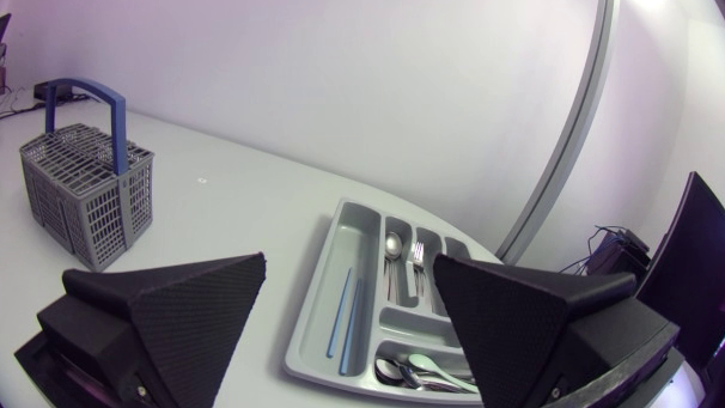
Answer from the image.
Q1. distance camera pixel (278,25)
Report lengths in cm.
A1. approx. 59.4 cm

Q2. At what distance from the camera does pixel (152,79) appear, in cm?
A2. approx. 61.5 cm

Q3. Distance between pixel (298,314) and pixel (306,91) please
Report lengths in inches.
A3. approx. 22.9 in

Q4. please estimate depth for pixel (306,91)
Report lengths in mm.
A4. approx. 688 mm

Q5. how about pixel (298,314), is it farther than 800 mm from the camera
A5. no

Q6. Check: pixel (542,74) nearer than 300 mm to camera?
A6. no

